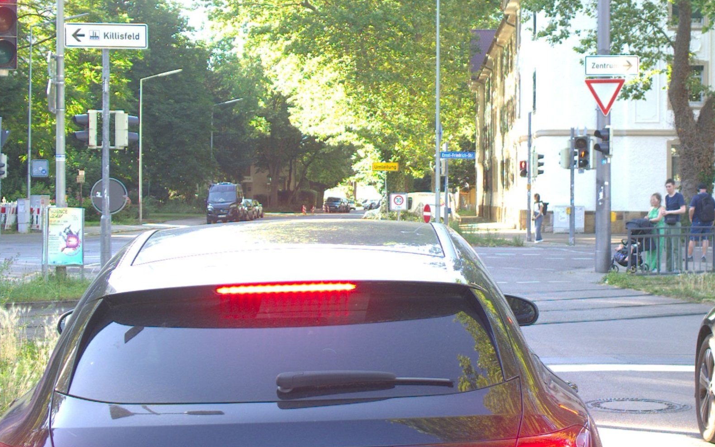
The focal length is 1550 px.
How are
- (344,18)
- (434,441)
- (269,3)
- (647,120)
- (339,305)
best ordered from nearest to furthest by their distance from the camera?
(434,441) < (339,305) < (647,120) < (344,18) < (269,3)

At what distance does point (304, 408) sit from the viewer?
367 cm

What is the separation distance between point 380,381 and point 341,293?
12.4 inches

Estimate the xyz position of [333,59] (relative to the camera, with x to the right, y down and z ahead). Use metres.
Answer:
(-1.10, -7.32, 69.78)

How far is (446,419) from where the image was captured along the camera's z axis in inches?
148

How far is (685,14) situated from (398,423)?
4544 cm

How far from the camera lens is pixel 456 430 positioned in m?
3.75

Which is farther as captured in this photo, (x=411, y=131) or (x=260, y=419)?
(x=411, y=131)

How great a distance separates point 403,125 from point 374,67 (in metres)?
2.76

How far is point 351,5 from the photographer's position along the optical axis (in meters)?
63.8

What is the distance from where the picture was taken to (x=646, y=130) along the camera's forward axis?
58.1 meters

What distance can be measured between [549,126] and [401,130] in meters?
5.99

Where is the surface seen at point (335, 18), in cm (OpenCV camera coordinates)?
(-90, -819, 6236)

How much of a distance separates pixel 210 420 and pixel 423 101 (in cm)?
6366

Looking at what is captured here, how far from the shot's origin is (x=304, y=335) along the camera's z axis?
4023 mm

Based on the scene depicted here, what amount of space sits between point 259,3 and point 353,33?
5395 millimetres

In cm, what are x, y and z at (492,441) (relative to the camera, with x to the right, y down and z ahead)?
(33, 53, 380)

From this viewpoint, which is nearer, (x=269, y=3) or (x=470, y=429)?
(x=470, y=429)

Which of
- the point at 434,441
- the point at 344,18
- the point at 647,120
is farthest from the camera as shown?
the point at 344,18

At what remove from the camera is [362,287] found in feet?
13.7

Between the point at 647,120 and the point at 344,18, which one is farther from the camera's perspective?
the point at 344,18

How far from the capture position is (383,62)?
65393mm

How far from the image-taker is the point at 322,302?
399cm
